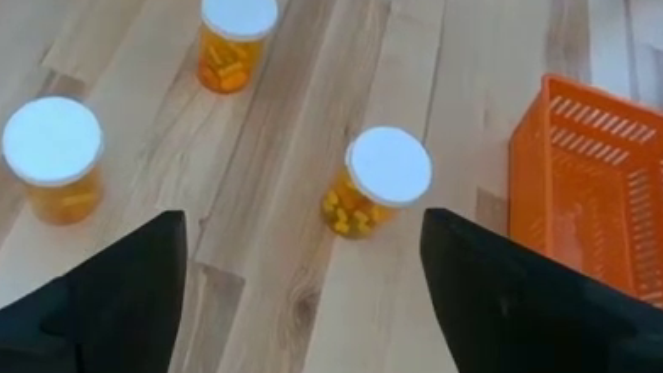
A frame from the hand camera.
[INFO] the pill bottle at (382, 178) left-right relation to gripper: right
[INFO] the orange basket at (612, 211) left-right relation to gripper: right
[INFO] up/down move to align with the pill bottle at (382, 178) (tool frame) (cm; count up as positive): -6.1
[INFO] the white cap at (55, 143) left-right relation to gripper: left
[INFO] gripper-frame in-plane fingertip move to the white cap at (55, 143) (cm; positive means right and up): [-10.7, -3.4]
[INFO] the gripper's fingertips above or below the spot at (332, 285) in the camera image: above
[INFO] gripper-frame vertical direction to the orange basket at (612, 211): down
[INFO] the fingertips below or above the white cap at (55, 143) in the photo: below
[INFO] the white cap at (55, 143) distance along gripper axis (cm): 14.4
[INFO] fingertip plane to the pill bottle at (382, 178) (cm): 16.4
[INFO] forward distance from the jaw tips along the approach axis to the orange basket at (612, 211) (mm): 250
